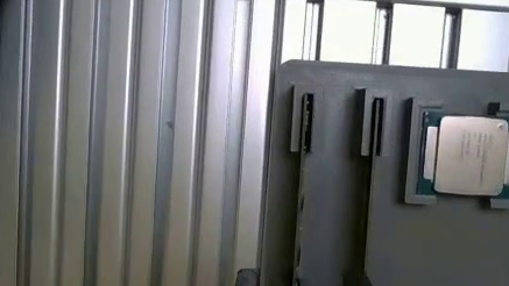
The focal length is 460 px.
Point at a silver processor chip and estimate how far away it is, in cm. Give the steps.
Position in the image: (471, 143)
Edges: (468, 194), (475, 116)
Apparent size = √((475 − 468)² + (194 − 116)²) = 78 px
True size ≈ 4.2 cm
Depth = focal length × true size / apparent size = 460 × 4.2 / 78 = 24.8 cm
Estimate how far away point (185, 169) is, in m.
0.267
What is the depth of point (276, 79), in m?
0.259
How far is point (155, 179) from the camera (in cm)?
26.7
